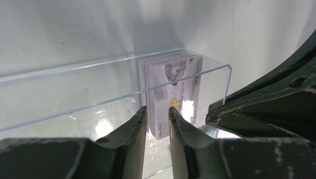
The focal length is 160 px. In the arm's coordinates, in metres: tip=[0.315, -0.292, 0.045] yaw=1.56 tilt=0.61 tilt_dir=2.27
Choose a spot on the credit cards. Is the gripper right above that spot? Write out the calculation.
Credit cards: pixel (174, 85)
Where the gripper would land: (156, 108)
Error right in the picture ≈ 0.020 m
Error up in the picture ≈ 0.020 m
Picture right, in the arm's axes = (cos(yaw), sin(yaw)) = (cos(1.56), sin(1.56)) = (0.011, 1.000)
Picture up, in the arm's axes = (-sin(yaw), cos(yaw)) = (-1.000, 0.011)
Move = error right × picture right + error up × picture up = 0.020 × (0.011, 1.000) + 0.020 × (-1.000, 0.011) = (-0.020, 0.020) m
Goal = tip + move = (0.315, -0.292) + (-0.020, 0.020) = (0.295, -0.272) m
Length of the move = √((-0.020)² + 0.020²) = 0.028 m
Lined up (within 0.02 m)? 0.028 ≥ 0.02, so no
